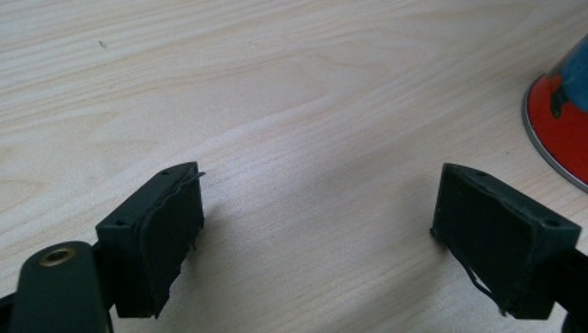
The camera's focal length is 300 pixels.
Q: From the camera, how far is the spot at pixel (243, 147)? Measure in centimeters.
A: roughly 11.8 centimeters
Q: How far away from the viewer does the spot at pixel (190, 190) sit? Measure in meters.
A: roughly 0.080 meters
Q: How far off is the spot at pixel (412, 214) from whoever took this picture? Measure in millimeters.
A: roughly 106 millimeters
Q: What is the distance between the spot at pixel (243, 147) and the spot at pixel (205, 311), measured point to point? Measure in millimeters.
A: roughly 59 millimeters
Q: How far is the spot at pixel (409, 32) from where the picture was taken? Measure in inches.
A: roughly 6.0 inches
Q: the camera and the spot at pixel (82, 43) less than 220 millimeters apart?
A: yes
